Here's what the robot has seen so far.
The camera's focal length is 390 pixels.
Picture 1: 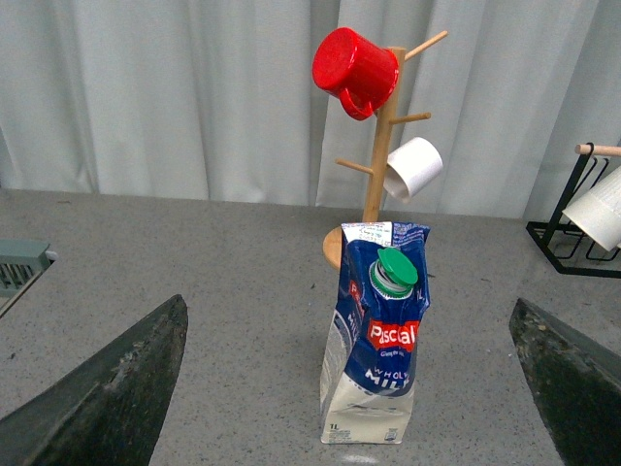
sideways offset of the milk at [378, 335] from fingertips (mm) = right 35
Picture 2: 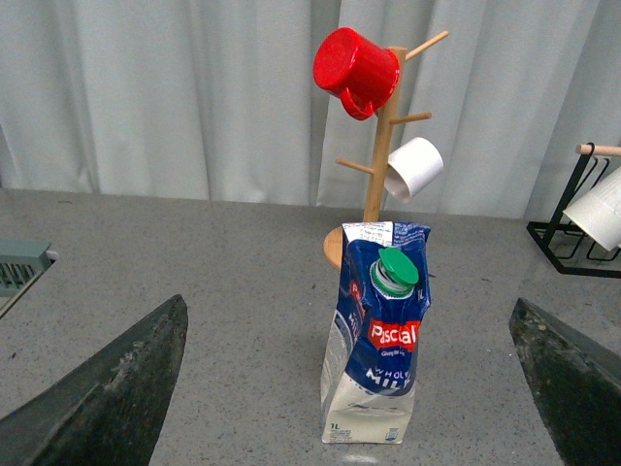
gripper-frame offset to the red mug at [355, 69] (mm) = right 37, up 20 and forward 345
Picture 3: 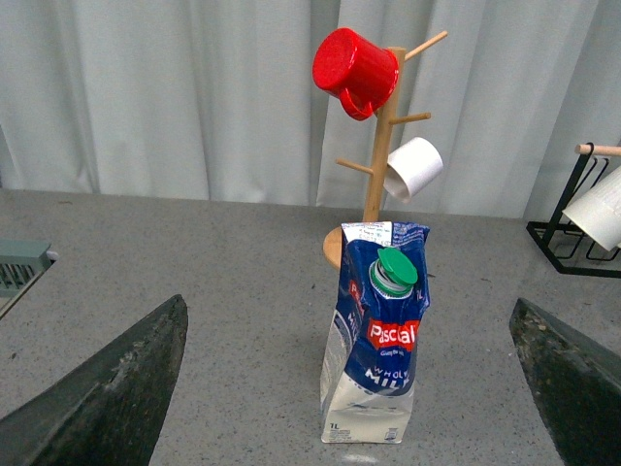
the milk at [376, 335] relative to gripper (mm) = right 34, down 115 and forward 109
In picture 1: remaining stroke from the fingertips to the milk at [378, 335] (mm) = 108
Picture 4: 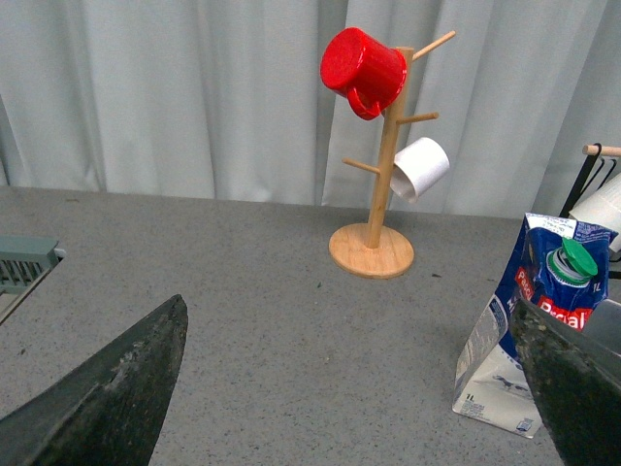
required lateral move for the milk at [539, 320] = right
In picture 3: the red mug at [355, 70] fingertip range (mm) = 349
